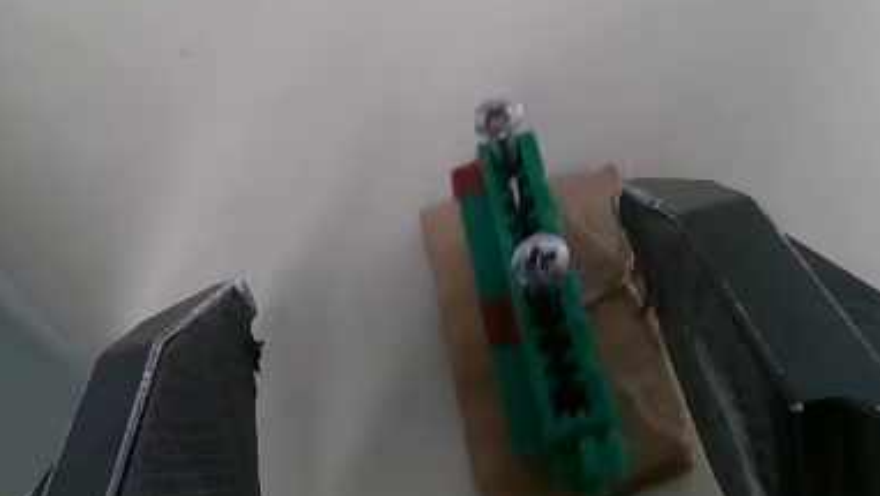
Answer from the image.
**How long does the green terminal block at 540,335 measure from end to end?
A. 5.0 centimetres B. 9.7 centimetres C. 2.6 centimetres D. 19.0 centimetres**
A

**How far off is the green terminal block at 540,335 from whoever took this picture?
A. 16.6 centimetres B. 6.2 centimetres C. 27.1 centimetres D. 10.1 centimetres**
D

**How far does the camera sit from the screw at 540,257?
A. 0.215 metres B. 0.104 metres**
B

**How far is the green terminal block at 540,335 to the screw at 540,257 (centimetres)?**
0.9 centimetres

